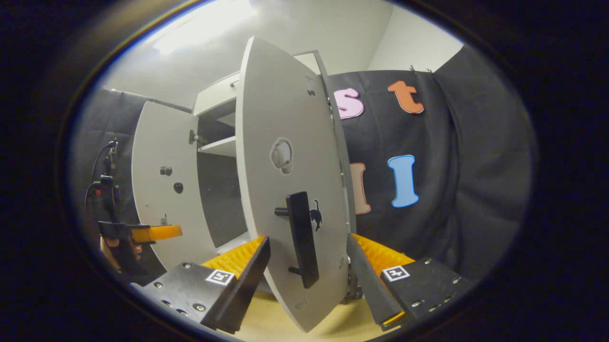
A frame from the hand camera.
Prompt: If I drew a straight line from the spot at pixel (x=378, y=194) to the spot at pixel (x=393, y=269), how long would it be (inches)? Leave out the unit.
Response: 28.3

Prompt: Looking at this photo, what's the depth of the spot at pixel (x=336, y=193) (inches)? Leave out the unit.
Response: 12.1

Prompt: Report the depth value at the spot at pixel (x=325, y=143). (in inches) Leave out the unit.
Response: 11.7

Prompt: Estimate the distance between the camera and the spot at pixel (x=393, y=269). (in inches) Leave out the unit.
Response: 2.6

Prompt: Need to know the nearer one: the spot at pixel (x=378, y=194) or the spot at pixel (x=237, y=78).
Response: spot at pixel (x=237, y=78)

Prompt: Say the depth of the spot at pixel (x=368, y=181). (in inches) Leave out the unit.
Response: 28.7

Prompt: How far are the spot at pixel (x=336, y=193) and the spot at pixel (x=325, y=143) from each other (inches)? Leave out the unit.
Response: 4.6

